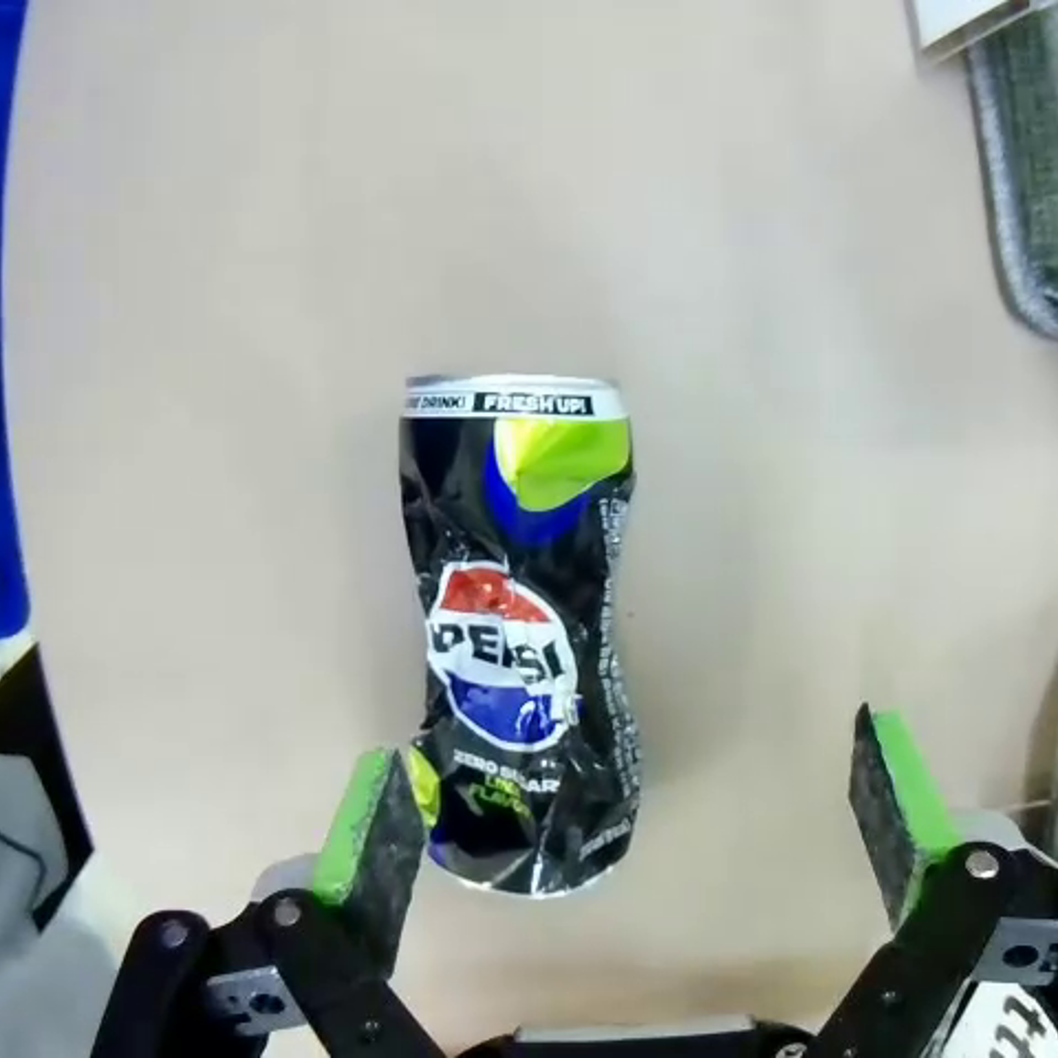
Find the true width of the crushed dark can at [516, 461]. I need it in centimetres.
4.7 centimetres, roughly.
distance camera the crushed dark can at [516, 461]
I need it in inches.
It's about 6.8 inches away.
